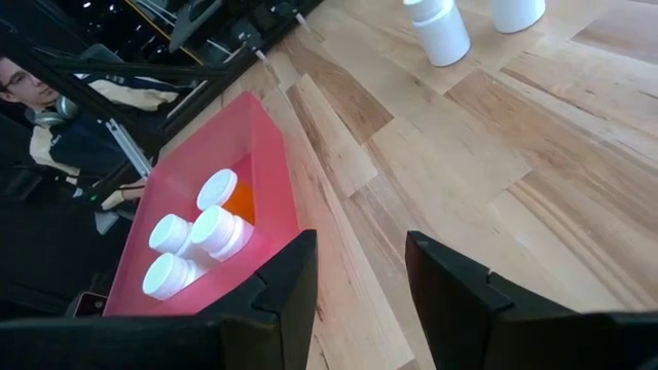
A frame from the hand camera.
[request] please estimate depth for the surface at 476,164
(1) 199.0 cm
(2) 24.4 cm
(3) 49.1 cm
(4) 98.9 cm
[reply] 2
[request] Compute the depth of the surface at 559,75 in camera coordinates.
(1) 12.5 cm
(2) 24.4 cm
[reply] 2
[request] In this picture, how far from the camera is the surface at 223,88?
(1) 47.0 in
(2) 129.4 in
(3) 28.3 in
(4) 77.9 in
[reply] 3
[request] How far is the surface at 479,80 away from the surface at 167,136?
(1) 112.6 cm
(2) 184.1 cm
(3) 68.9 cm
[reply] 3
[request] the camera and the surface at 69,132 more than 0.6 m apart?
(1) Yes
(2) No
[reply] 1
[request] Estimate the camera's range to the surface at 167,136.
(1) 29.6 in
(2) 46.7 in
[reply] 1
